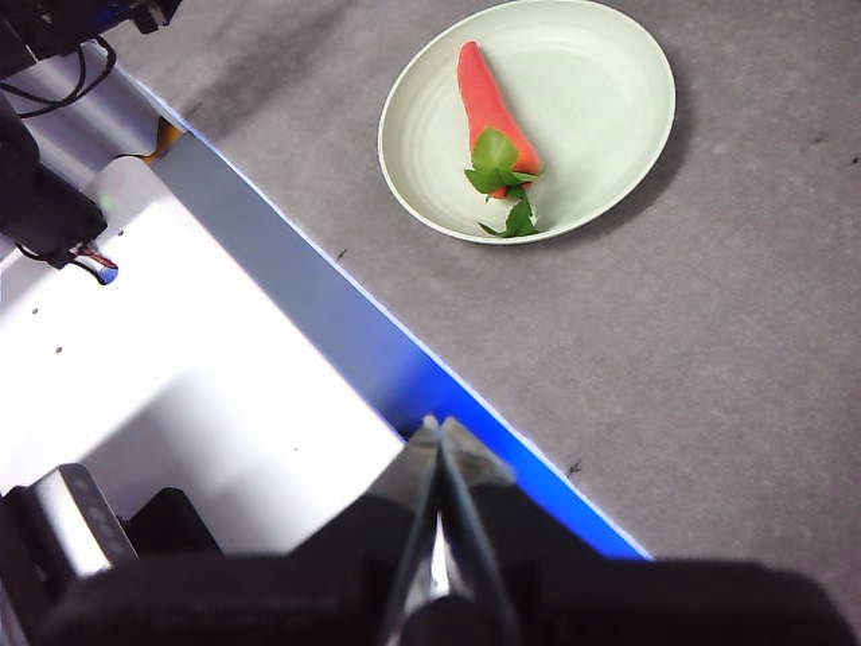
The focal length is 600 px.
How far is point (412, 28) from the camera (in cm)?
49.9
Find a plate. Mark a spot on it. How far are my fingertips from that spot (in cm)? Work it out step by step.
Where the fingertips would meet: at (440, 438), depth ≈ 13.4 cm
Plate: at (592, 81), depth ≈ 42.9 cm
Forward = object depth − fingertip depth = 42.9 − 13.4 = 29.5 cm
Right of the fingertips ≈ 10.7 cm
Down from the fingertips ≈ -19.5 cm
Distance = √(forward² + right² + down²) = √(29.5² + 10.7² + (-19.5)²) = 36.9 cm
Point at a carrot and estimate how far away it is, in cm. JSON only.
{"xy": [487, 97], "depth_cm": 41.8}
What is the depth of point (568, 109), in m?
0.43
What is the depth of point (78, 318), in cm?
47.6
